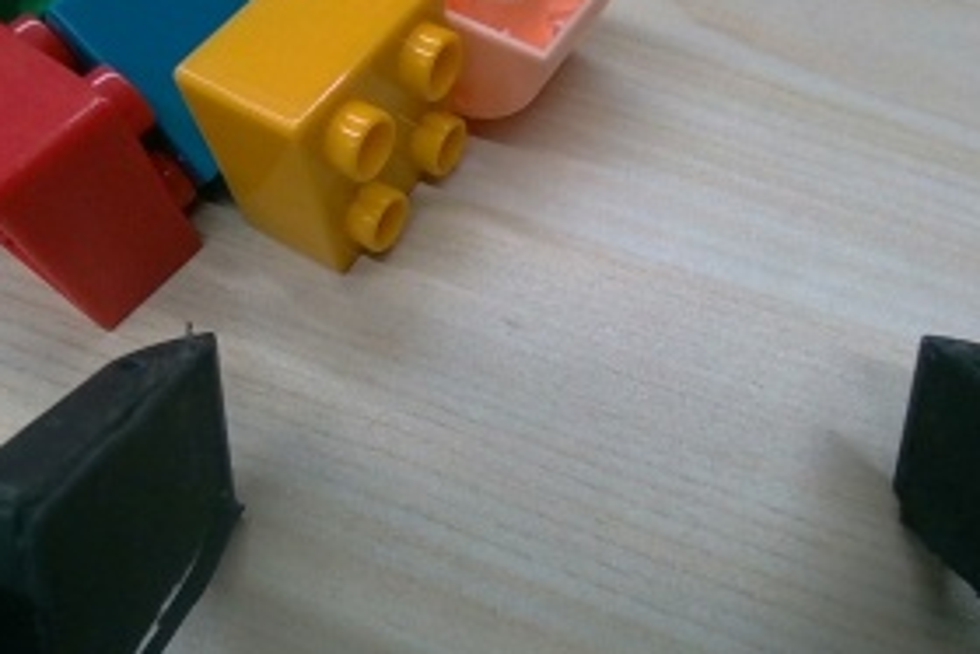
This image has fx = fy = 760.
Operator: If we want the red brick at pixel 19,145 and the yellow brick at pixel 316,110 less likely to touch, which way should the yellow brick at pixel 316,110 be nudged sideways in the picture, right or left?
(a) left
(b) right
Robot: (b) right
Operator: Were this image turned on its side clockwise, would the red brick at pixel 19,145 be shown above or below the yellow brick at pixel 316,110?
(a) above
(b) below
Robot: (a) above
